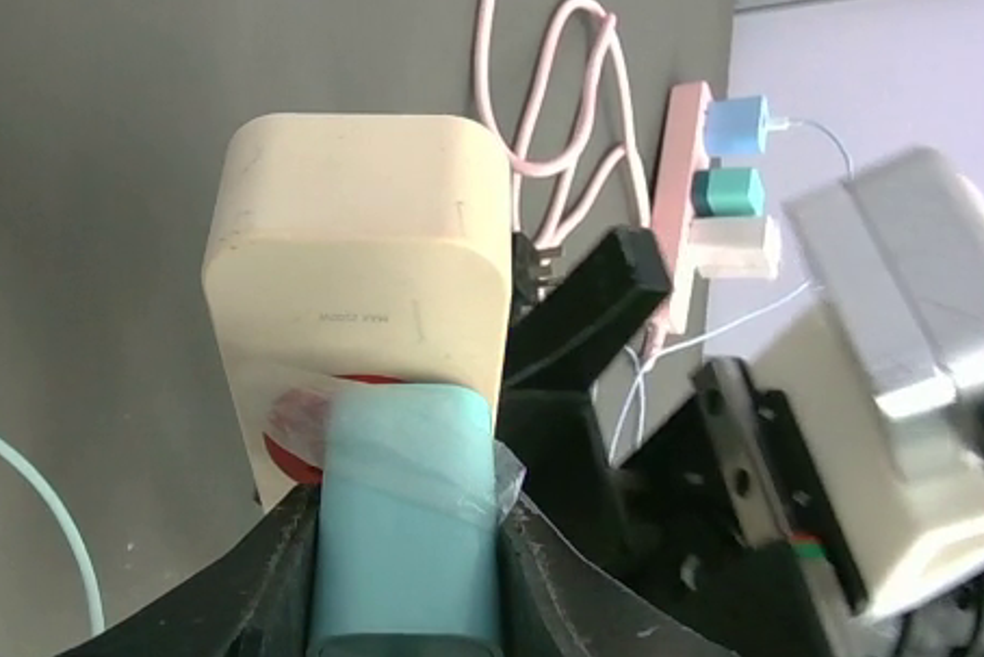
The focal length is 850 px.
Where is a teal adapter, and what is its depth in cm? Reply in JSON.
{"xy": [404, 608], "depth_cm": 11.8}
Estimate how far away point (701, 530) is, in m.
0.181
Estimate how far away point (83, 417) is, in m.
0.268
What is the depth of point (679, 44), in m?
0.684
